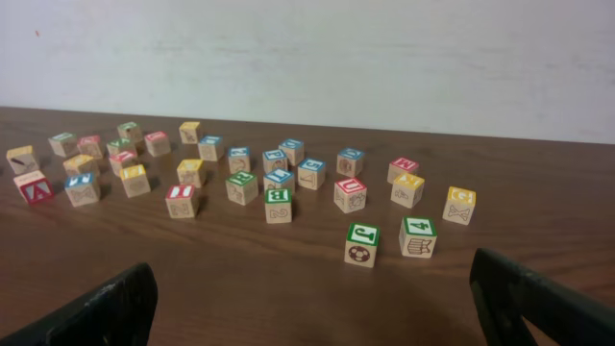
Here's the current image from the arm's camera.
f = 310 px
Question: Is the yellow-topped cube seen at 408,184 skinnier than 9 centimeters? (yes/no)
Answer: Yes.

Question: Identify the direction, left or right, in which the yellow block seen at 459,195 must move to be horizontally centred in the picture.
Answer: Left.

